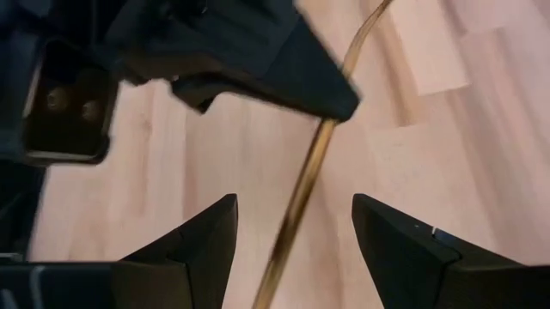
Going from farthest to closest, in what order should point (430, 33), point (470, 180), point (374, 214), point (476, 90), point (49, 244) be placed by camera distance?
point (49, 244), point (430, 33), point (476, 90), point (470, 180), point (374, 214)

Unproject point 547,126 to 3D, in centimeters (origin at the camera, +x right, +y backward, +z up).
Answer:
(20.6, -20.8, 2.2)

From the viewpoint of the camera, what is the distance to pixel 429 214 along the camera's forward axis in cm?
21.1

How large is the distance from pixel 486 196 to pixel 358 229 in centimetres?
16.3

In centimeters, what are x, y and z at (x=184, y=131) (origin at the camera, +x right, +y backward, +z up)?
(-9.8, -30.6, 2.7)

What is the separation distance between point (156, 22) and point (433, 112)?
0.229m

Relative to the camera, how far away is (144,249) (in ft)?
0.206

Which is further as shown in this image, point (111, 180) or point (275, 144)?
point (111, 180)

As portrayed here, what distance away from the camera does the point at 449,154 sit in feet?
0.726

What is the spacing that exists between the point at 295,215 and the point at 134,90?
32.5cm

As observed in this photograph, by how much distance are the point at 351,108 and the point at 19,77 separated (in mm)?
111

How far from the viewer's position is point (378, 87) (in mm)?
259

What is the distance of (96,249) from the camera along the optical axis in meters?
0.286

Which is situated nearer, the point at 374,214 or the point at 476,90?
the point at 374,214

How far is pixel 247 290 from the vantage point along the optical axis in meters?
0.229

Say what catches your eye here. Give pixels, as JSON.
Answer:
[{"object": "gold shaft", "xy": [307, 175]}]

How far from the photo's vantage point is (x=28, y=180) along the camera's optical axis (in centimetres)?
34.3

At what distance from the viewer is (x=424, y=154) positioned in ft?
0.744
